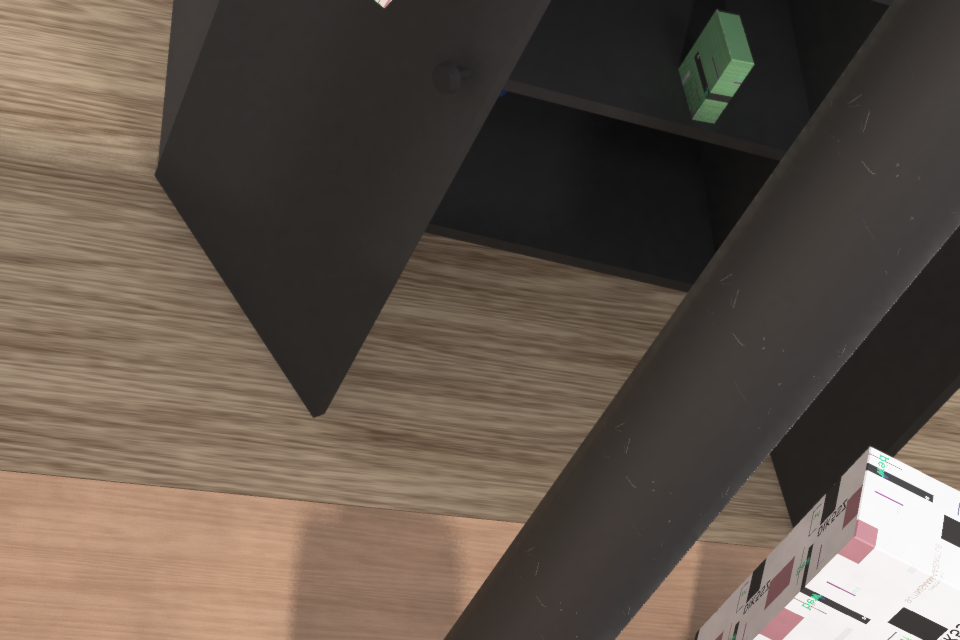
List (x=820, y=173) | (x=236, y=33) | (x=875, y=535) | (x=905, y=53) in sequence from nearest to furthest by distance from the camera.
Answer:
(x=905, y=53), (x=820, y=173), (x=875, y=535), (x=236, y=33)

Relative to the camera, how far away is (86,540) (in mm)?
1046

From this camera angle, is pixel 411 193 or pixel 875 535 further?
pixel 411 193

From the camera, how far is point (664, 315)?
2201 millimetres

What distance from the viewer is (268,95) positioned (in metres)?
1.829

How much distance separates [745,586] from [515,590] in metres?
0.383

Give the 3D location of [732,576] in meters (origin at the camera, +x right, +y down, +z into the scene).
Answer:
(0.157, 0.160, 1.201)

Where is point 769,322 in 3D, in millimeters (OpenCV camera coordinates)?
(93, 1, 617)

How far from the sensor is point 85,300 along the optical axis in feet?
6.260

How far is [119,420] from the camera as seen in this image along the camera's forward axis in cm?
183.7

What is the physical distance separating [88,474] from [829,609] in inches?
37.33

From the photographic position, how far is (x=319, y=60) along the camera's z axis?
175.0 cm

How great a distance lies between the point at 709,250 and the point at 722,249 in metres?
1.648

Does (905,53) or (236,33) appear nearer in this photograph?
(905,53)

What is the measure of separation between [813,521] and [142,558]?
1.201 feet

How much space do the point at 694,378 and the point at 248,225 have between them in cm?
131.2

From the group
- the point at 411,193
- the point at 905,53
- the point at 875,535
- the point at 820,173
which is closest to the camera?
the point at 905,53

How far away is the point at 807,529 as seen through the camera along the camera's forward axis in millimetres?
1049

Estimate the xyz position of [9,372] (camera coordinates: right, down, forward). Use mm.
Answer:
(-445, 50, 1823)

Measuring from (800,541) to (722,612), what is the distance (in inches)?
3.90

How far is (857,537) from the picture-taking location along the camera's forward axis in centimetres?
97.0

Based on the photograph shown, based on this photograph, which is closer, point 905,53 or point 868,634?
point 905,53

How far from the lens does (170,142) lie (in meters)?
1.993
